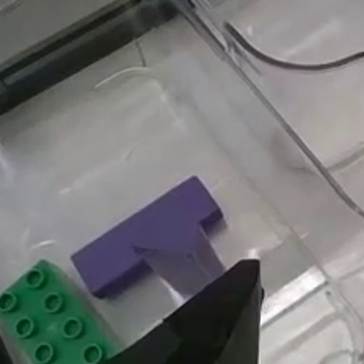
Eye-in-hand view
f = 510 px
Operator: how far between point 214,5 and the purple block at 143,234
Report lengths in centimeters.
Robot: Close to 16.8 centimeters.
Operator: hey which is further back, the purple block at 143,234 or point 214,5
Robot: Looks like point 214,5.
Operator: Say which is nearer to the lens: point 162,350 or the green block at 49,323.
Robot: That would be point 162,350.
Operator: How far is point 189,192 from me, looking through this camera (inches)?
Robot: Depth: 10.4 inches.
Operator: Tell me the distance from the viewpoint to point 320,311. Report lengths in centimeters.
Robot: Looks like 24.5 centimeters.
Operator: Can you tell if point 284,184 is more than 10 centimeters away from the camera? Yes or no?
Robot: yes
